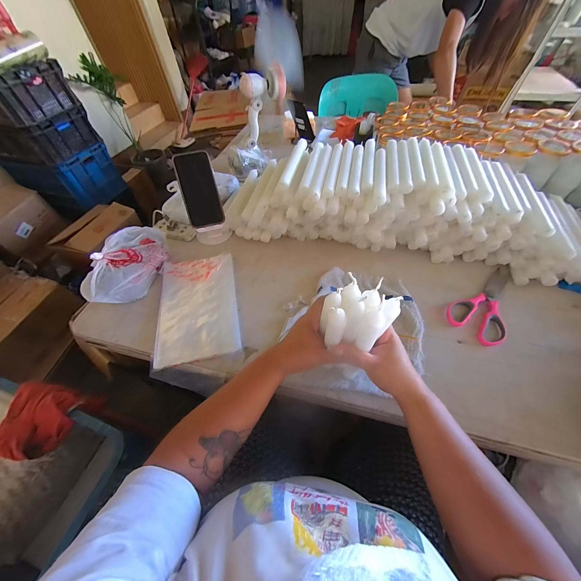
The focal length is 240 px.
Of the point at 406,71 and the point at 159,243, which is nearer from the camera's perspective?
the point at 159,243

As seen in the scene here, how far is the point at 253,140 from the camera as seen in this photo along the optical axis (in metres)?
0.803

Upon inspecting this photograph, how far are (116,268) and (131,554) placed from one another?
462mm

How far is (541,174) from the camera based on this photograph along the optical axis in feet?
2.029

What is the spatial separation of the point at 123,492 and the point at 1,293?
1.258m

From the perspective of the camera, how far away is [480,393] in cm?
38.9

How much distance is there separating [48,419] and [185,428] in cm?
46.8

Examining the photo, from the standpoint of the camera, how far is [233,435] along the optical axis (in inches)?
12.55

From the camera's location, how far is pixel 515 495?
253mm

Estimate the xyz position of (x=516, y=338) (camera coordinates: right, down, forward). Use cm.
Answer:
(39.8, 8.5, 43.2)

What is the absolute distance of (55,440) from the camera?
22.05 inches

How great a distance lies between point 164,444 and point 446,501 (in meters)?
0.343

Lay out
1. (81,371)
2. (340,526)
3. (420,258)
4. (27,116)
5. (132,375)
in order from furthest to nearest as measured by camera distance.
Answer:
(27,116)
(81,371)
(132,375)
(420,258)
(340,526)

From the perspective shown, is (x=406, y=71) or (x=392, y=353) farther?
(x=406, y=71)

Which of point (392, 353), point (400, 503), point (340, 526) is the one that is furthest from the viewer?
point (400, 503)

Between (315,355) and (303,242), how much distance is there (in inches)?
14.22

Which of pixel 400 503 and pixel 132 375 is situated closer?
pixel 400 503

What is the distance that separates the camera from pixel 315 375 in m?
0.413

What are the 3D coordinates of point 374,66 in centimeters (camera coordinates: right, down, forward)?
(51.2, -137.1, 149.9)

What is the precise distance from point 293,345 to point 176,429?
192 millimetres

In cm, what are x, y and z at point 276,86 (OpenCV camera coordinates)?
(-4.1, -58.9, 70.7)

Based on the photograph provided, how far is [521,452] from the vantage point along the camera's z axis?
348 mm

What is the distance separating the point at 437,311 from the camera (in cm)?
47.7
